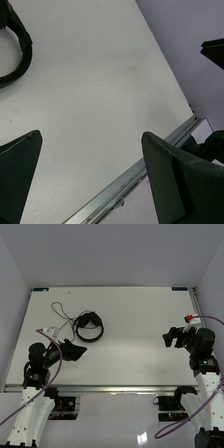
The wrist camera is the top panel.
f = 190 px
* **left or right from the jaws to the headband located at x=3, y=77:** Left.
* **the headband located at x=3, y=77 forward separation from the gripper tips along the tool axis:** 14.8 centimetres.
